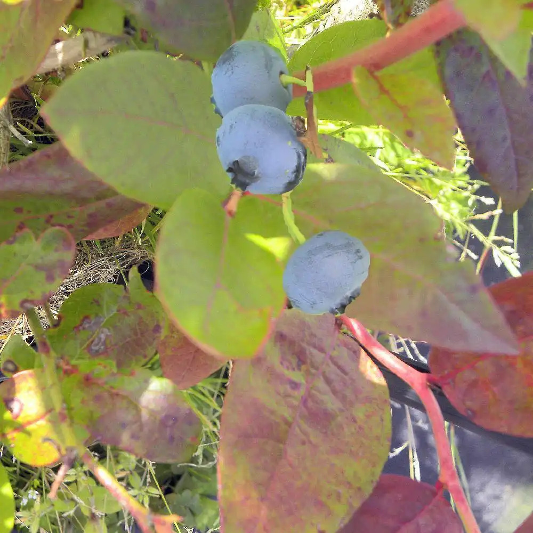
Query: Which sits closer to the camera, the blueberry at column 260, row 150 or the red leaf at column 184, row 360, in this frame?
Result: The blueberry
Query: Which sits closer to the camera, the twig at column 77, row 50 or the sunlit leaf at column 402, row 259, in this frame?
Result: The sunlit leaf
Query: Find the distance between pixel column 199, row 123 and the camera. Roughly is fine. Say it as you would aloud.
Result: Five inches
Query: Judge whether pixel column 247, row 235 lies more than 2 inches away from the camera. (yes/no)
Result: Yes
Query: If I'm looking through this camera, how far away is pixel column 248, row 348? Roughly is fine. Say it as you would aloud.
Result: Four inches
